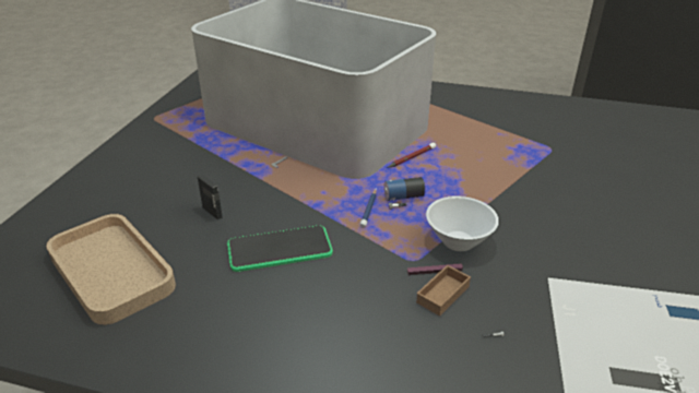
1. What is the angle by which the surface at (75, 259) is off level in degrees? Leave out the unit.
0
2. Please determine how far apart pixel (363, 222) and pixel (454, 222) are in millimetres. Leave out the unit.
138
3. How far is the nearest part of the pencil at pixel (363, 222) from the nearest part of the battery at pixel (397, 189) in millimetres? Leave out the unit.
13
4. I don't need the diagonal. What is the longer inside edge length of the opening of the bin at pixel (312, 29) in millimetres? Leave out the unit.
384
